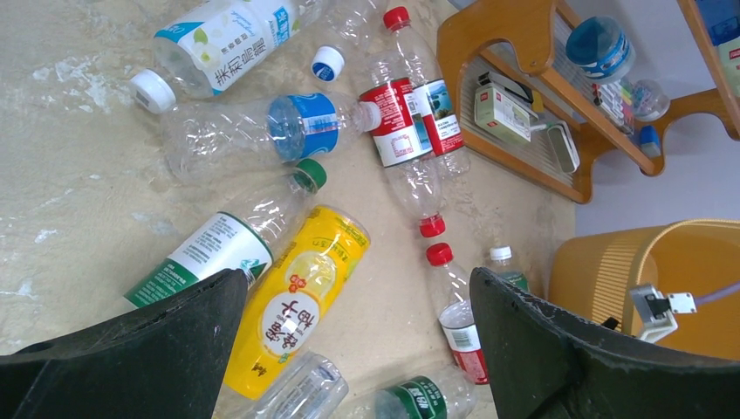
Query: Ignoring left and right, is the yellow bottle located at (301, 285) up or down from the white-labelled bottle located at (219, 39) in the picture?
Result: down
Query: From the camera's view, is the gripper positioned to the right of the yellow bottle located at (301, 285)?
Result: yep
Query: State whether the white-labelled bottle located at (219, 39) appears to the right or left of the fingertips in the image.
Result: left
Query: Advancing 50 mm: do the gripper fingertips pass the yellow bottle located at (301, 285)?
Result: nope
